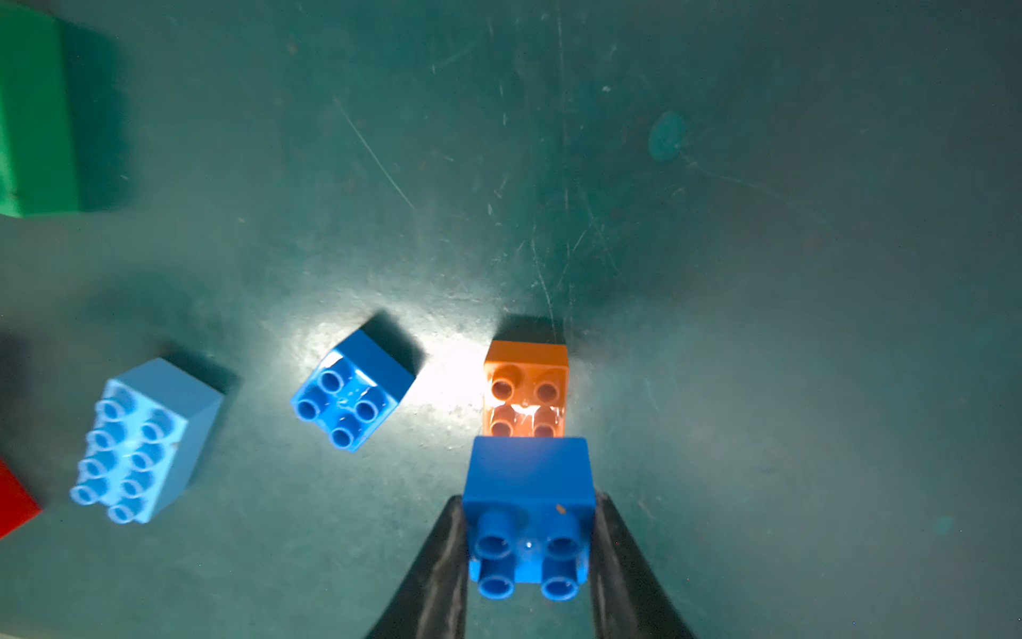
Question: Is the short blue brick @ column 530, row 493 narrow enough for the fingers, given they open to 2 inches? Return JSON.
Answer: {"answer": true}

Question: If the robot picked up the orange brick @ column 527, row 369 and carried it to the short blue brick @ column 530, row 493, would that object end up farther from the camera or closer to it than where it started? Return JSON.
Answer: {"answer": "closer"}

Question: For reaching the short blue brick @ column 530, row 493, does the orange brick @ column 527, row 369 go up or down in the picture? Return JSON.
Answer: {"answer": "down"}

